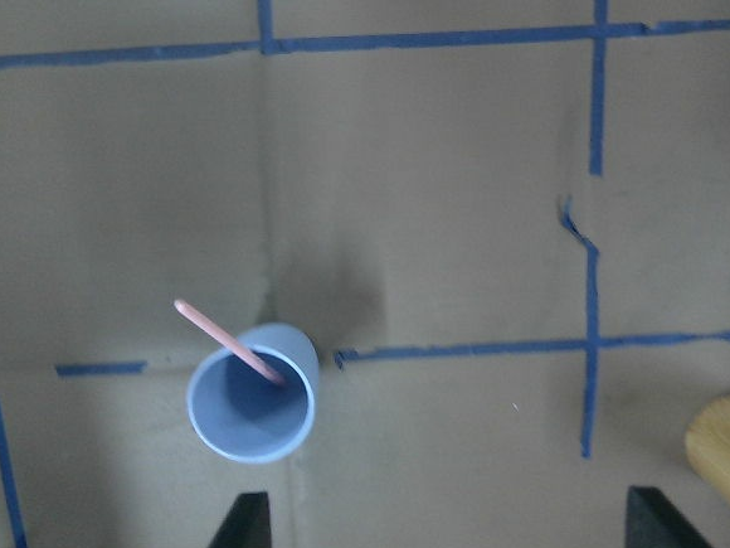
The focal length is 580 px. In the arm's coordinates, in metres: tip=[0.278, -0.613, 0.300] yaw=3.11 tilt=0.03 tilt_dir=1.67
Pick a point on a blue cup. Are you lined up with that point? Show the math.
Blue cup: pixel (252, 418)
Spot straight below the gripper: (416, 318)
Error right in the image ~ -0.121 m
Error up in the image ~ -0.062 m
Image right, in the arm's axes = (cos(yaw), sin(yaw)) = (cos(3.11), sin(3.11)) = (-1.000, 0.032)
Image up, in the arm's axes = (-sin(yaw), cos(yaw)) = (-0.032, -1.000)
Move = error right * image right + error up * image up = -0.121 * (-1.000, 0.032) + (-0.062) * (-0.032, -1.000) = (0.123, 0.058) m
Goal = tip + move = (0.278, -0.613) + (0.123, 0.058) = (0.401, -0.555) m
Length of the move = sqrt(0.123**2 + 0.058**2) = 0.136 m
Lined up (within 0.02 m)? 0.136 >= 0.02, so no
